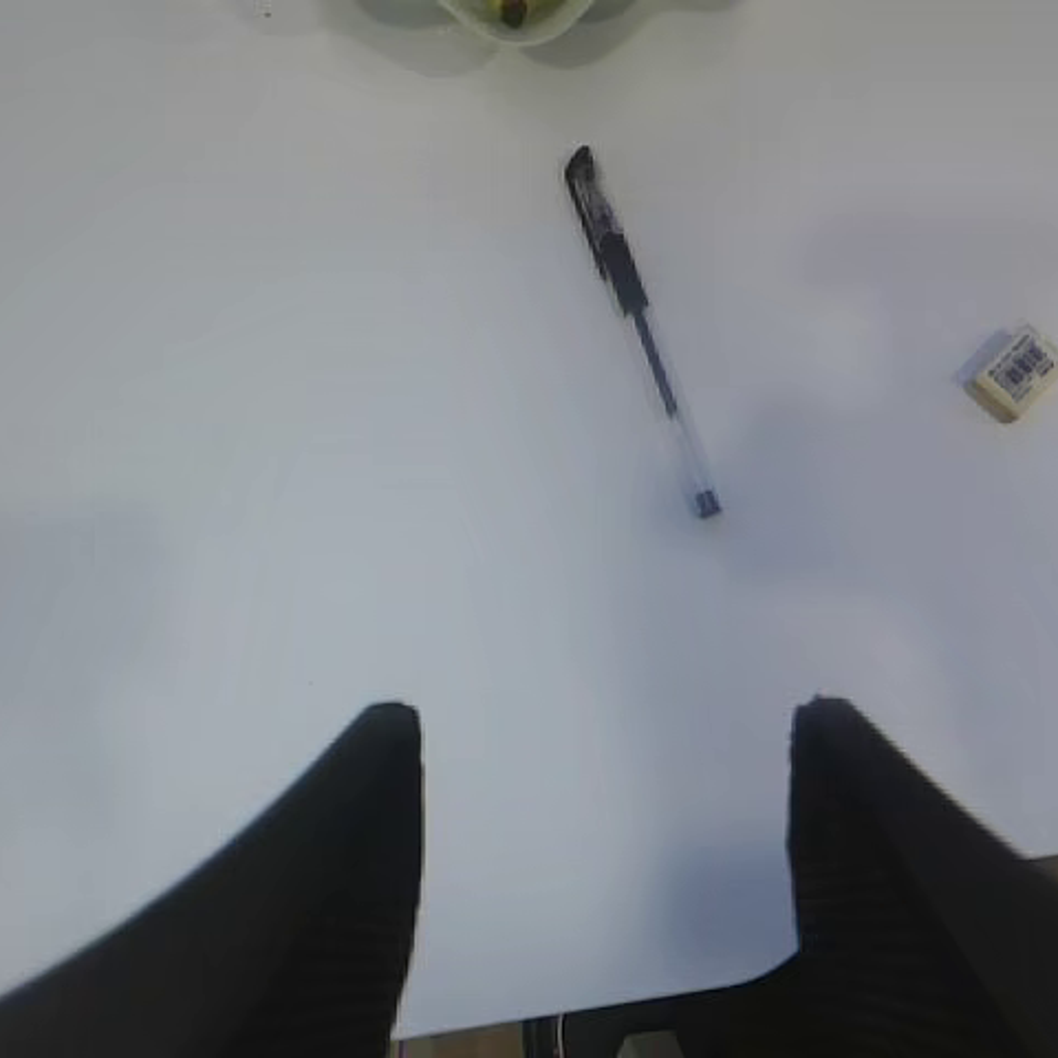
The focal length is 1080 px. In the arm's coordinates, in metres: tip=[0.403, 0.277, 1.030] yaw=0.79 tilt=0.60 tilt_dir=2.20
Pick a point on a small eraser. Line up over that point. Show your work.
Small eraser: pixel (1026, 364)
Where the gripper would land: (517, 749)
Offset right in the image ≈ 0.188 m
Offset up in the image ≈ 0.144 m
Image right, in the arm's axes = (cos(yaw), sin(yaw)) = (cos(0.79), sin(0.79)) = (0.704, 0.710)
Image up, in the arm's axes = (-sin(yaw), cos(yaw)) = (-0.710, 0.704)
Move = offset right * image right + offset up * image up = 0.188 * (0.704, 0.710) + 0.144 * (-0.710, 0.704) = (0.030, 0.235) m
New position = tip + move = (0.403, 0.277) + (0.030, 0.235) = (0.433, 0.512) m
Length of the move = sqrt(0.030^2 + 0.235^2) = 0.237 m
Lined up to begin with (within 0.02 m)? 0.237 >= 0.02, so no
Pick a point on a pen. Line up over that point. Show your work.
Pen: pixel (596, 214)
Where the gripper would land: (517, 749)
Offset right in the image ≈ 0.026 m
Offset up in the image ≈ 0.200 m
Image right, in the arm's axes = (cos(yaw), sin(yaw)) = (cos(0.79), sin(0.79)) = (0.704, 0.710)
Image up, in the arm's axes = (-sin(yaw), cos(yaw)) = (-0.710, 0.704)
Move = offset right * image right + offset up * image up = 0.026 * (0.704, 0.710) + 0.200 * (-0.710, 0.704) = (-0.124, 0.159) m
New position = tip + move = (0.403, 0.277) + (-0.124, 0.159) = (0.279, 0.436) m
Length of the move = sqrt((-0.124)^2 + 0.159^2) = 0.202 m
Lined up to begin with (within 0.02 m)? 0.202 >= 0.02, so no
